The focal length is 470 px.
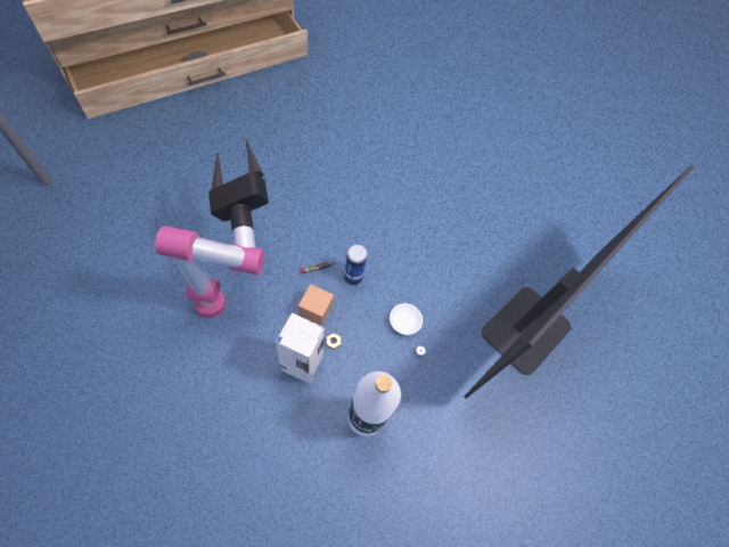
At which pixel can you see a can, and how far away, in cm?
(355, 264), 118.3 cm

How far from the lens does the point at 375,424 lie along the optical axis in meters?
0.972

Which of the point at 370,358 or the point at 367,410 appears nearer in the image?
the point at 367,410

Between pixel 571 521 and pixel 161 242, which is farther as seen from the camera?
pixel 571 521

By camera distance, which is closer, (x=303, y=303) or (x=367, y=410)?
(x=367, y=410)

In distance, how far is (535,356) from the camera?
1233mm

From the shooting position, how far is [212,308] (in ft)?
3.858

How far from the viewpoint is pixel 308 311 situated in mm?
1181

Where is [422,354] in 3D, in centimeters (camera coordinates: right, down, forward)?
(14.6, 20.6, 118.8)

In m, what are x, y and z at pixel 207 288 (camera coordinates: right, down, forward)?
(-0.367, 0.036, 1.099)

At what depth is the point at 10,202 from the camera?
1297mm

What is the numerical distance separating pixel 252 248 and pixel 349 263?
0.913 feet

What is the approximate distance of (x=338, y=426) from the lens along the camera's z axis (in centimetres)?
110.7

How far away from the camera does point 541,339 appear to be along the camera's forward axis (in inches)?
49.52

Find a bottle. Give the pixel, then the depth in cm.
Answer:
[374,402], 88.1 cm

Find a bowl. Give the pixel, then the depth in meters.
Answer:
(406, 319), 1.250 meters

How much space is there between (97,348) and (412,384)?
77.4 centimetres

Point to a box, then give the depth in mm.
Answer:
(300,348), 973 mm

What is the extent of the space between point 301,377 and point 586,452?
714 mm

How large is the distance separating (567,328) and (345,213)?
70.3 centimetres

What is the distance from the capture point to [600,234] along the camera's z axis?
1.459 metres
